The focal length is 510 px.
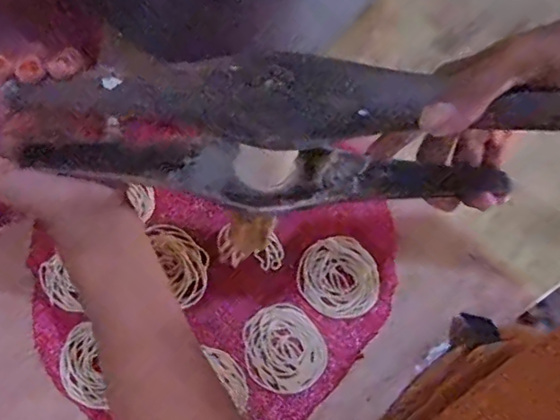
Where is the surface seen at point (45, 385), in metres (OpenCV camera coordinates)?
(-0.201, 0.151, 0.404)

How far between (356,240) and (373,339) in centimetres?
9.5

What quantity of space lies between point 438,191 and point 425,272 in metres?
0.172

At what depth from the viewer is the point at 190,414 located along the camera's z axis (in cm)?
34.5

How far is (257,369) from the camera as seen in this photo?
0.449m

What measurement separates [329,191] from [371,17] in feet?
1.136

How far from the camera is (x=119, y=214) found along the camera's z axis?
348 mm

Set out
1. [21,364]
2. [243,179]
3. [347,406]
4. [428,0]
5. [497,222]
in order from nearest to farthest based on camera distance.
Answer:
[243,179] → [21,364] → [347,406] → [497,222] → [428,0]

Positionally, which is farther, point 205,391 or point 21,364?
point 21,364

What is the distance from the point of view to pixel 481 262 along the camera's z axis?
54.1cm

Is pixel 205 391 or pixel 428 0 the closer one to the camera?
pixel 205 391

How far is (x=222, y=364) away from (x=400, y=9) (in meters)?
0.439

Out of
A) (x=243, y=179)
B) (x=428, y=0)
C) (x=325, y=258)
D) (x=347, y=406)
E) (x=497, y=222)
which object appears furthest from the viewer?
(x=428, y=0)

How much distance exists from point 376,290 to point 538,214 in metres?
0.185

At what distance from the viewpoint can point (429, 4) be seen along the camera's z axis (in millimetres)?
634

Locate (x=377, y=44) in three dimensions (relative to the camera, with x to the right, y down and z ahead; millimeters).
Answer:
(106, -188, 635)

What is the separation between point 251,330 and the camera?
46.0 centimetres

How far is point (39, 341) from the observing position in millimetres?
415

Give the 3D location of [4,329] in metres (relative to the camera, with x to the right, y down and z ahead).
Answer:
(-0.243, 0.106, 0.414)

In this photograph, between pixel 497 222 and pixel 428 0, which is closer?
pixel 497 222

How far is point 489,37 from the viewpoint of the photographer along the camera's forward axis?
2.143 feet

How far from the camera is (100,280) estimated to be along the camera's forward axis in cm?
34.1

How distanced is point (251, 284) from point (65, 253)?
191 mm
